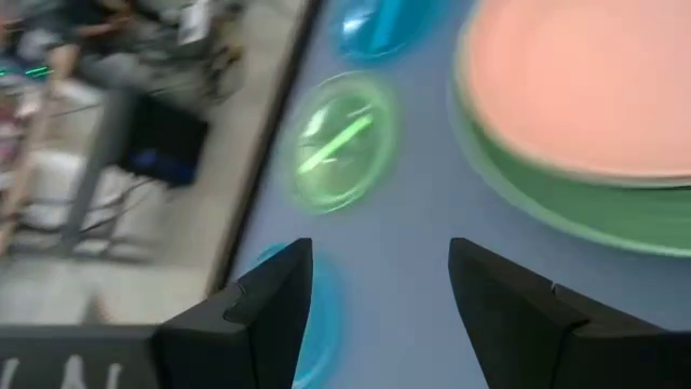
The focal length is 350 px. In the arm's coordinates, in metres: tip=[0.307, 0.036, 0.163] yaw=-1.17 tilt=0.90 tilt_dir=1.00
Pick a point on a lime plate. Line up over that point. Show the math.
Lime plate: at (343, 141)
Where the gripper would land: (511, 295)
Gap right in the image ≈ -0.146 m
Gap up in the image ≈ 0.171 m
Image right, in the arm's axes = (cos(yaw), sin(yaw)) = (cos(-1.17), sin(-1.17)) = (0.390, -0.921)
Image up, in the arm's axes = (-sin(yaw), cos(yaw)) = (0.921, 0.390)
Move = gap right × image right + gap up × image up = -0.146 × (0.390, -0.921) + 0.171 × (0.921, 0.390) = (0.101, 0.201) m
Target = tip + move = (0.307, 0.036) + (0.101, 0.201) = (0.408, 0.237) m
Length of the move = √(0.101² + 0.201²) = 0.225 m
Lined up before moving (within 0.02 m)? 0.225 ≥ 0.02, so no
